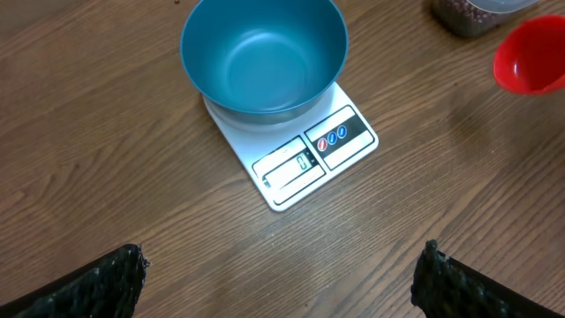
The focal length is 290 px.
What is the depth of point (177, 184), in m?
0.342
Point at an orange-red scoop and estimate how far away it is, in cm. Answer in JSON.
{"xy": [530, 56], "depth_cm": 25.9}
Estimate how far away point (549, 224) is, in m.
0.321
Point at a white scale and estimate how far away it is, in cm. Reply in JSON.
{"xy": [309, 159], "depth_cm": 33.0}
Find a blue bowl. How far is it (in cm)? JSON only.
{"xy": [266, 53], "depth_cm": 34.7}
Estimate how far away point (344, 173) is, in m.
0.343
